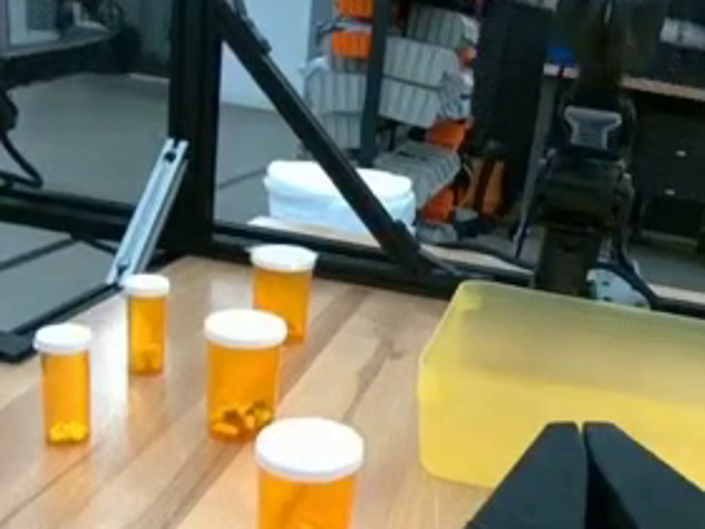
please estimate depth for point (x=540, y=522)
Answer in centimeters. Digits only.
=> 7.2
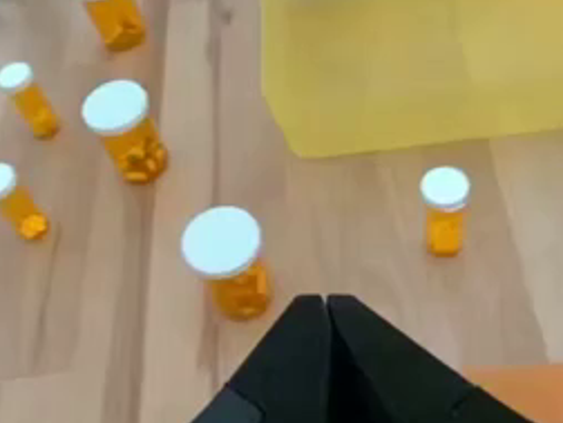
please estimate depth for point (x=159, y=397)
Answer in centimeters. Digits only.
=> 43.1
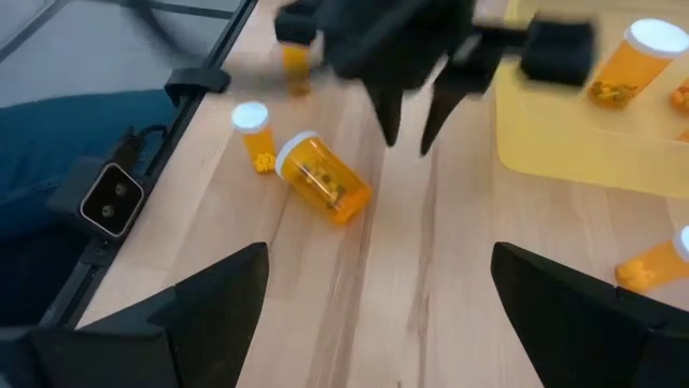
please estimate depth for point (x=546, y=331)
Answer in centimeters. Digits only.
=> 8.2
